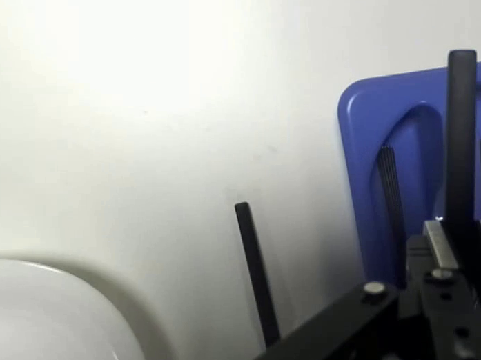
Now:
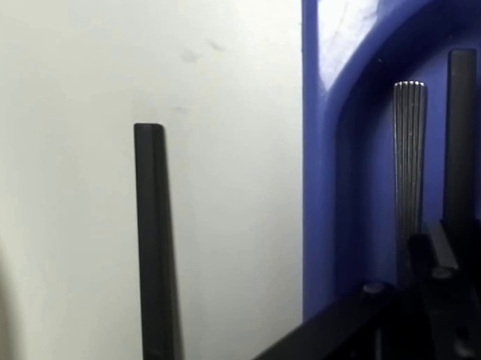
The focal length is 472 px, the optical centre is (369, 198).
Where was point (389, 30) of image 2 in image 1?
[386, 132]
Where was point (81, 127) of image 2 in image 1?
[193, 214]
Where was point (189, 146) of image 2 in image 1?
[264, 209]
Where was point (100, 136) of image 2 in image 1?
[207, 217]
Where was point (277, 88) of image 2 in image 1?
[310, 165]
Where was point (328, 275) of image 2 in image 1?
[376, 259]
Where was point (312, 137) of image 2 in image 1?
[358, 192]
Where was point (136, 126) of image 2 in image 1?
[233, 205]
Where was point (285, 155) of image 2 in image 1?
[322, 201]
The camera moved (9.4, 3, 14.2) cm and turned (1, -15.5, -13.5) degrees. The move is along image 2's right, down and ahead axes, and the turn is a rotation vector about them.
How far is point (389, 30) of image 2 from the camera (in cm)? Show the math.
Match in image 1: (386, 132)
Lens distortion: small
Without the rotation = (386, 132) rotated by (-1, 15.5, 13.5) degrees = (532, 159)
Shift in x = 532 - 389 = 143 px
Pixels from centre = 532 - 369 = 163 px
Depth = (focal length × move right - pixels from centre × move ahead) / shift = (472 × 9.4 - 163 × 14.2) / 143 = (4436.8 - 2314.6) / 143 = 2122.2 / 143 = 14.8 cm
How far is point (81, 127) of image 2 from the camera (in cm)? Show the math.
Match in image 1: (193, 214)
Lens distortion: small
Without the rotation = (193, 214) rotated by (-1, 15.5, 13.5) degrees = (327, 196)
Shift in x = 327 - 81 = 246 px
Pixels from centre = 327 - 369 = -42 px
Depth = (focal length × move right - pixels from centre × move ahead) / shift = (472 × 9.4 - (-42) × 14.2) / 246 = (4436.8 - (-596.4)) / 246 = 5033.2 / 246 = 20.5 cm
